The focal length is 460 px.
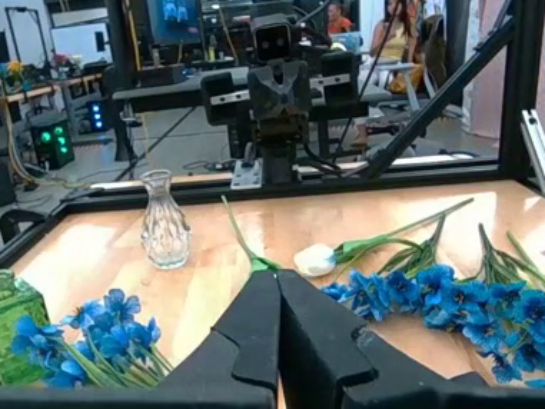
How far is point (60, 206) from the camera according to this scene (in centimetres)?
76.4

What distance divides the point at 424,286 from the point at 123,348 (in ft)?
0.828

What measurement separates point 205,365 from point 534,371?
361 mm

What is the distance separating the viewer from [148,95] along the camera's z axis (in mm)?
1454

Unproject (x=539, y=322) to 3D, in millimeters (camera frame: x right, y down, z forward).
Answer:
(186, 83, 337)

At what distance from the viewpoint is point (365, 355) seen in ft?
0.218

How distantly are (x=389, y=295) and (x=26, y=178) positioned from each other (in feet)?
13.715

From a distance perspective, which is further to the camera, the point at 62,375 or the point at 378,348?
the point at 62,375

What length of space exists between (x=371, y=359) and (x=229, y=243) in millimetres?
544

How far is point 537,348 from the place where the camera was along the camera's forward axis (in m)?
0.342

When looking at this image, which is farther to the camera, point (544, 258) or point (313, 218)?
point (313, 218)

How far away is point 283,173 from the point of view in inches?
30.38

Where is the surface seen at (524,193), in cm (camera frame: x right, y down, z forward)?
(36.5, -1.5, 70.7)

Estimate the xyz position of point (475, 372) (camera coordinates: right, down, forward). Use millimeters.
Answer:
(149, 125, 351)

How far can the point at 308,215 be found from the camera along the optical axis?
686 mm

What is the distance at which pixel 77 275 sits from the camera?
1.786 feet

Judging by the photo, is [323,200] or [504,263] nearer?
[504,263]

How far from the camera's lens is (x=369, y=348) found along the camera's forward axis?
0.226 feet

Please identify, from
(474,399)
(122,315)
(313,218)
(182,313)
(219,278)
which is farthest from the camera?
(313,218)

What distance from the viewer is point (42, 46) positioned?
4758 millimetres

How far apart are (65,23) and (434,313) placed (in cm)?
537.8

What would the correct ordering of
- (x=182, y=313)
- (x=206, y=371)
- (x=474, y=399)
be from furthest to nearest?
(x=182, y=313)
(x=206, y=371)
(x=474, y=399)

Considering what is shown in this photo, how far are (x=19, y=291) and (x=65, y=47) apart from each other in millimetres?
5231
